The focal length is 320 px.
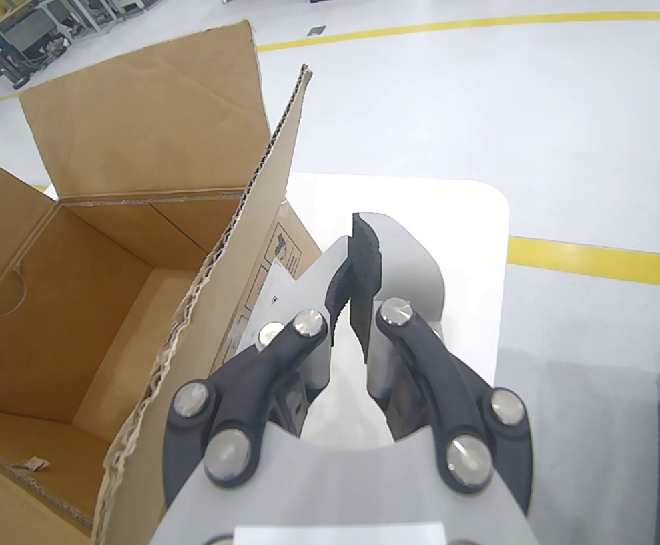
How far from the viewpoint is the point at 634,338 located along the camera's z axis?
2.428 ft

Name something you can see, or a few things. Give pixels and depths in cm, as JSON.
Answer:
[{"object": "box", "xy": [108, 118], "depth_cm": 29.2}, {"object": "white table", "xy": [447, 230], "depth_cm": 37.1}]

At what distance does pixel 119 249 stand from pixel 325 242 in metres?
0.28

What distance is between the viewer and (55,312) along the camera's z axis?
15.28 inches

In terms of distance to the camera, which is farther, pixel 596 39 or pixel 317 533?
pixel 596 39

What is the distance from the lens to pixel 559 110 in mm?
1126

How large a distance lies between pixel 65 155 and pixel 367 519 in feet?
1.46

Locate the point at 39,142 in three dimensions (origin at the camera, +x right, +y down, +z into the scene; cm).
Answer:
(-32.8, -14.4, 35.1)

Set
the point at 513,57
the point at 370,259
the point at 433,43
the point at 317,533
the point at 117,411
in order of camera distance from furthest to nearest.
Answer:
the point at 433,43 → the point at 513,57 → the point at 117,411 → the point at 370,259 → the point at 317,533

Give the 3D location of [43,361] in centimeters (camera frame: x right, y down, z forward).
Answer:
(-33.0, 10.2, 38.3)

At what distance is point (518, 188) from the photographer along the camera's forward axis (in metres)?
1.03

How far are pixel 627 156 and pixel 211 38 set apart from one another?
4.421ft

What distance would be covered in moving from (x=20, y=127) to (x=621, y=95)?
4481mm

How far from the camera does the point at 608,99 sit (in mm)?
1078

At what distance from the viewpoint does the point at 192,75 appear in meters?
0.24

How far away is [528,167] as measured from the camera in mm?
1055

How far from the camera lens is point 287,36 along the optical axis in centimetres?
212.6

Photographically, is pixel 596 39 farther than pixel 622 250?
Yes
